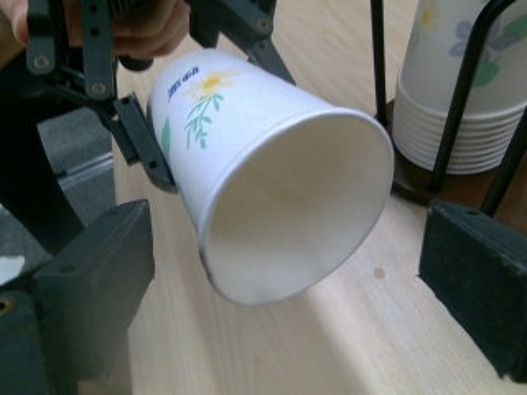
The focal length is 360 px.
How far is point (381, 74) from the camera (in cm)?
22.4
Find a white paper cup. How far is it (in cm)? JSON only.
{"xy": [234, 127], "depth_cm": 9.0}
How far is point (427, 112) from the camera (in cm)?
19.2
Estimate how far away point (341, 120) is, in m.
0.10
